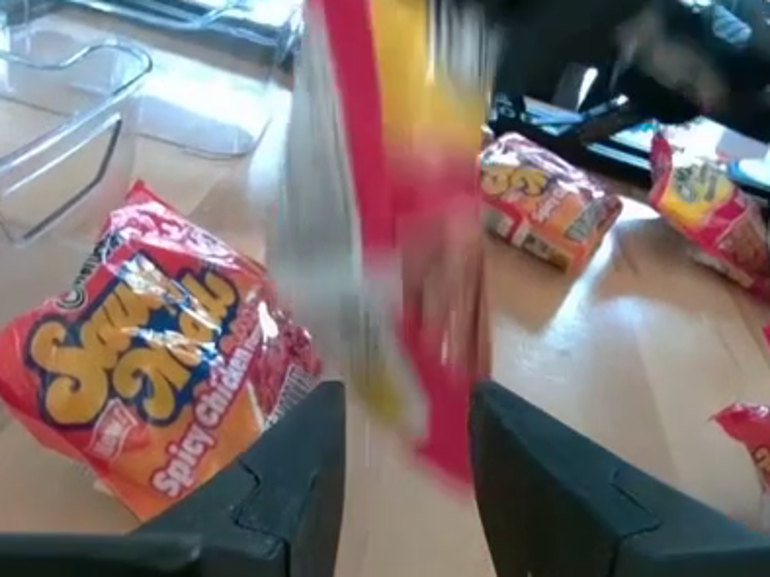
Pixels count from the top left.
### How far is the red Maruchan packet @ (151, 368) from where the fingertips are?
12.2 cm

